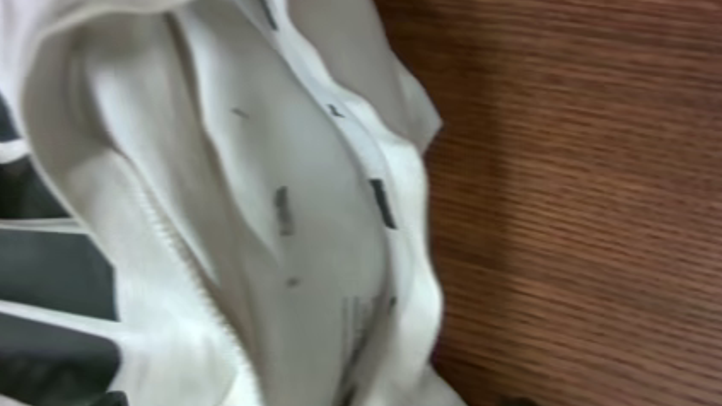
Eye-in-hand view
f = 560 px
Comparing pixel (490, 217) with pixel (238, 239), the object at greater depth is pixel (490, 217).
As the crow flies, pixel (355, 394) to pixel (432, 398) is 0.026 m.
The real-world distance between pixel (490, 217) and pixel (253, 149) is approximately 0.066 m.
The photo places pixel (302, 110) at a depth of 0.129 m.
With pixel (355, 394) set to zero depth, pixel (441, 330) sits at 0.022 m.
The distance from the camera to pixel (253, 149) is 0.123 m.
